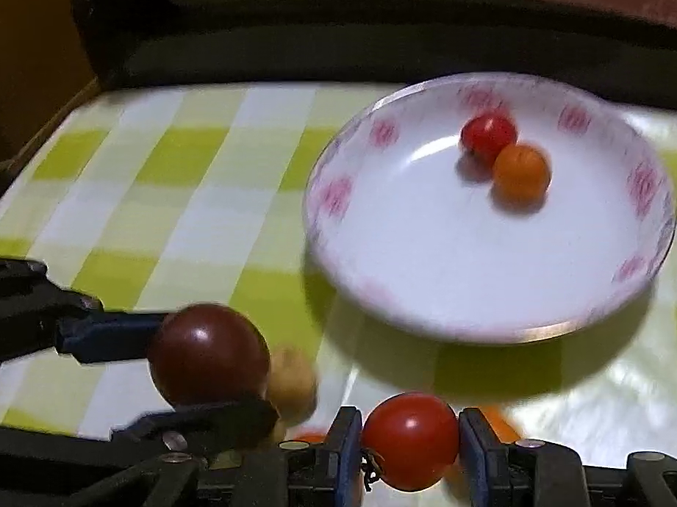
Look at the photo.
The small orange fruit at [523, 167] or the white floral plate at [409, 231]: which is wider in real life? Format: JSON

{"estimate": "white floral plate"}

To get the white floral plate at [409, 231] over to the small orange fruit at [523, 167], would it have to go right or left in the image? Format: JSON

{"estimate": "right"}

